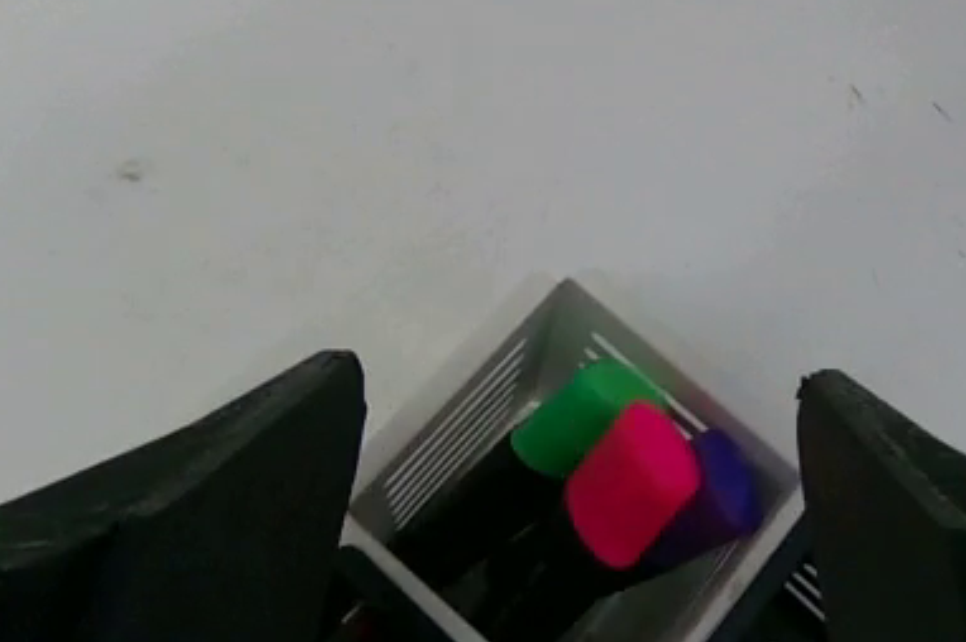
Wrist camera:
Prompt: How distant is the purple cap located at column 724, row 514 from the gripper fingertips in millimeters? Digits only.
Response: 95

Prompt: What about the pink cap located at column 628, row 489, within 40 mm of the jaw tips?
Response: no

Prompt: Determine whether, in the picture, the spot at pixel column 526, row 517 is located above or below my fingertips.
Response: below

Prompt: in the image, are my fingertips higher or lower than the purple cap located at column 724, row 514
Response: higher

